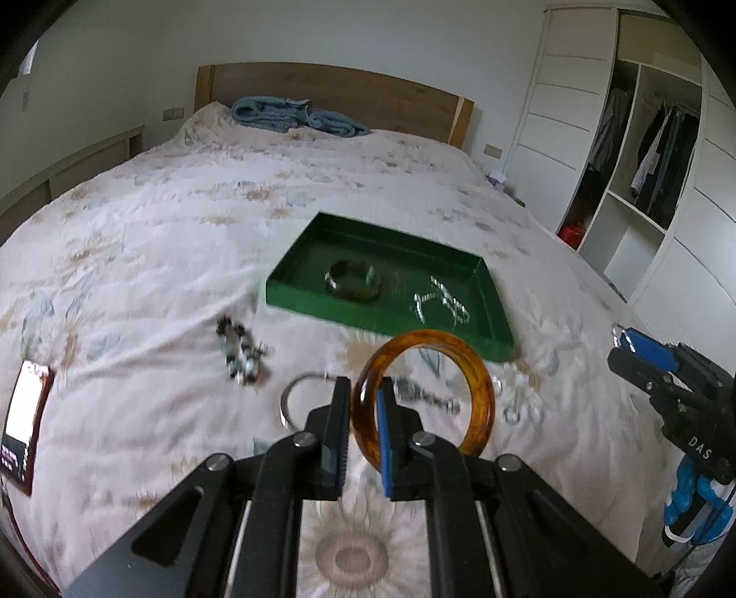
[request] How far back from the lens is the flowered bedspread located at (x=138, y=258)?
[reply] 32 cm
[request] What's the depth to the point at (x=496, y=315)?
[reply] 37 cm
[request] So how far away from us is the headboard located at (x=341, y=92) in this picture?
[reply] 135 cm
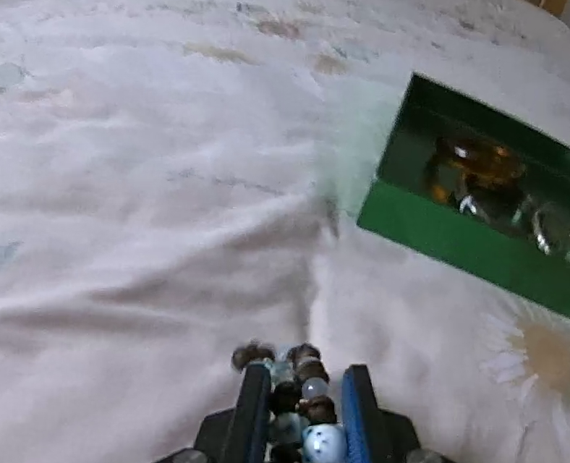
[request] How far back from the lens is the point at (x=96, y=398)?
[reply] 14 cm
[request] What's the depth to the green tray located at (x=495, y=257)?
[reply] 22 cm
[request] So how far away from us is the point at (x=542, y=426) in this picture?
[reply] 17 cm
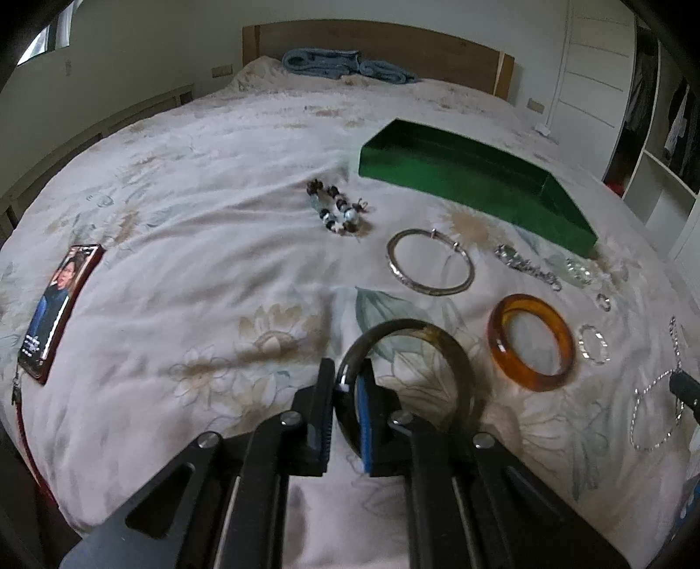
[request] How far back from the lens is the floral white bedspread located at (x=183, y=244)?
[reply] 19 cm
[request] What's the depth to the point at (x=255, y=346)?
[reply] 14 cm
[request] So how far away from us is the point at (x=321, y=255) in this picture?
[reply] 19 cm
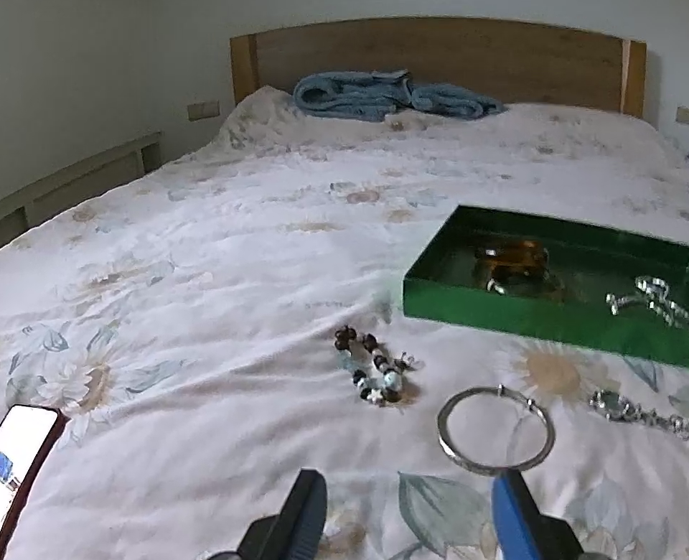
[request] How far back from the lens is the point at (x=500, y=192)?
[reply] 69 cm
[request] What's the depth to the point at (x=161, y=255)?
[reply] 55 cm
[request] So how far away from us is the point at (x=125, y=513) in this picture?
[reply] 21 cm
